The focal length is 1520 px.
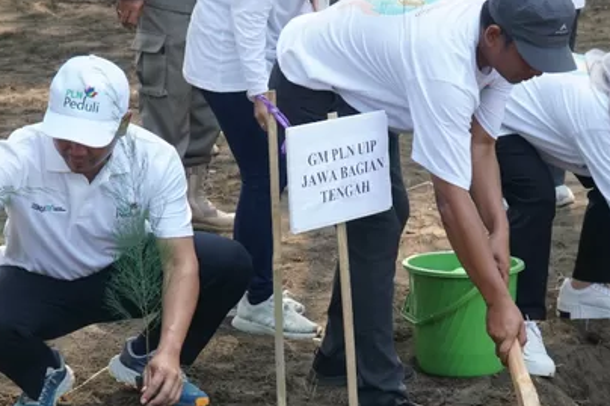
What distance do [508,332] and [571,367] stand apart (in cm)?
129

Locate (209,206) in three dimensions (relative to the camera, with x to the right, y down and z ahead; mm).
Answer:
(-427, 14, 6779)

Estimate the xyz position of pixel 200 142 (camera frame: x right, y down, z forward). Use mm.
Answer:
(-456, -263, 6618)

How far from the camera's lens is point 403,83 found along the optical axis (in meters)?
4.30

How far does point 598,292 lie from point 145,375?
215cm

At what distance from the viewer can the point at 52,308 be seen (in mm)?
4643

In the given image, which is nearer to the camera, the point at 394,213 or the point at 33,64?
the point at 394,213

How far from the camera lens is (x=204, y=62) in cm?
536

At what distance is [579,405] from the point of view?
17.3 feet

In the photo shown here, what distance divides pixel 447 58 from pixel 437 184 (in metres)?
0.35

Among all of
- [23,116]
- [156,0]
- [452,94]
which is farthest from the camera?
[23,116]

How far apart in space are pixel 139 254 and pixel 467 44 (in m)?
1.14

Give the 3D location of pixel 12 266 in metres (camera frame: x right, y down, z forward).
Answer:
(-0.90, 0.20, 4.69)

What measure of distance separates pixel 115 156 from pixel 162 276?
15.1 inches

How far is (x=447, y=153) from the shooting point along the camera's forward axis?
4.04 meters

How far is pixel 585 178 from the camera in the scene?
19.9ft

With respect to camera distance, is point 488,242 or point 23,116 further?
point 23,116

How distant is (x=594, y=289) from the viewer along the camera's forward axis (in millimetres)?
5758

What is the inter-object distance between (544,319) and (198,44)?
5.20 ft

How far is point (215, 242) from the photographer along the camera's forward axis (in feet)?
15.8

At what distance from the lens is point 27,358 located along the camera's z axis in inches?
181

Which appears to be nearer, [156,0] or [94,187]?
[94,187]

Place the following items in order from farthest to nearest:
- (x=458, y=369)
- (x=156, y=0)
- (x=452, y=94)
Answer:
1. (x=156, y=0)
2. (x=458, y=369)
3. (x=452, y=94)
